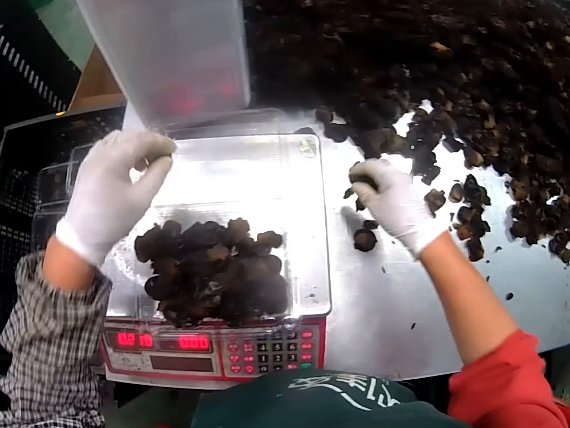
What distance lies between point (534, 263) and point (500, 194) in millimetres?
144

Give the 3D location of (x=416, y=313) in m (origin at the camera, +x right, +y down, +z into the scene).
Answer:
(0.196, 0.145, 0.456)

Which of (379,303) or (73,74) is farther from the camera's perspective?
(73,74)

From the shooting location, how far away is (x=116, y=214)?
0.234 meters

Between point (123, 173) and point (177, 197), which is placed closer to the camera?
point (123, 173)

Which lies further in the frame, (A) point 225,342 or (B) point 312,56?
(B) point 312,56

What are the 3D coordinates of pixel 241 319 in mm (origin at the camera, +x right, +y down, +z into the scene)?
(-43, 103, 318)

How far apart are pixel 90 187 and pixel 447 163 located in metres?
0.529

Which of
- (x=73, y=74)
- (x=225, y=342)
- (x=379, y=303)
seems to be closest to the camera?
(x=225, y=342)

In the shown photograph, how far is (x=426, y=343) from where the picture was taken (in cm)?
44.5

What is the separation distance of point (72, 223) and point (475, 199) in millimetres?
546

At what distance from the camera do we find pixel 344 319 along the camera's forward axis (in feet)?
1.463

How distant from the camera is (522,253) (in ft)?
1.596

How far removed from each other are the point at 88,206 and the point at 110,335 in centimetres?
23.8

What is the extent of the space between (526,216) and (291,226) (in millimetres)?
434

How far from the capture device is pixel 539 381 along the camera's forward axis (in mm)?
220

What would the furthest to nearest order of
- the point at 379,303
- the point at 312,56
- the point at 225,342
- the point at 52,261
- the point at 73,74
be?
the point at 73,74 → the point at 312,56 → the point at 379,303 → the point at 225,342 → the point at 52,261

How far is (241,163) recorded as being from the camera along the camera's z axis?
40.4 centimetres

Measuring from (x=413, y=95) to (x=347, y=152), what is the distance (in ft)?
0.597

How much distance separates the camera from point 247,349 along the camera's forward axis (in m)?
0.381

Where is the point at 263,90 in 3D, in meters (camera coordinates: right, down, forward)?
(-0.035, -0.206, 0.532)

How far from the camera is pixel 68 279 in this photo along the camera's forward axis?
216mm

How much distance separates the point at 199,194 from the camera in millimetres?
391
